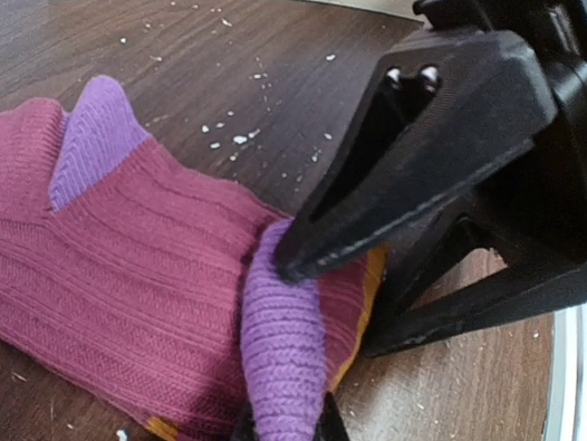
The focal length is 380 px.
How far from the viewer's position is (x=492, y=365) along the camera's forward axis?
0.449 feet

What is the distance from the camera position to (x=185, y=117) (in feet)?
0.499

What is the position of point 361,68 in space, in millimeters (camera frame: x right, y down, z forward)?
(43, -97, 224)

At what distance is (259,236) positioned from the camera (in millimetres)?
116

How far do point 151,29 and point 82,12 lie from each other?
4.7 centimetres

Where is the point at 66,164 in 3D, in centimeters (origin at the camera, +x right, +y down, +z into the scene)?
(-7.2, -1.8, 10.3)

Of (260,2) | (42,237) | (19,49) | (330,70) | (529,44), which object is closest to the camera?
(529,44)

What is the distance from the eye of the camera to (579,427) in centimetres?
13.3

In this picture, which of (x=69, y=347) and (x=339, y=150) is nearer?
(x=69, y=347)

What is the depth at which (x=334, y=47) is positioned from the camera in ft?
0.751

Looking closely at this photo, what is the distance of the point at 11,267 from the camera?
0.086 meters

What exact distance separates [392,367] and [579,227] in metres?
0.077

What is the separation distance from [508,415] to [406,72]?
5.50 inches

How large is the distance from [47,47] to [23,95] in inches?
1.53

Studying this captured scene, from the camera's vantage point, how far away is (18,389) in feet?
0.259

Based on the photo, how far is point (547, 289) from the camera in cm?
8.6

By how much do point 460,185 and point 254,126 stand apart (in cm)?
10.9

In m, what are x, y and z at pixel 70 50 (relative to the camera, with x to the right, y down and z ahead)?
(-0.111, -0.085, 0.152)

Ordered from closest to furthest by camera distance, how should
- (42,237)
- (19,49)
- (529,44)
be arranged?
(529,44) < (42,237) < (19,49)

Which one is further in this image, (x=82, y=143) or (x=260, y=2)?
(x=260, y=2)

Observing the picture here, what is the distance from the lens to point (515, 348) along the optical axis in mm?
146

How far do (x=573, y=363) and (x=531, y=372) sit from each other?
4.1 centimetres
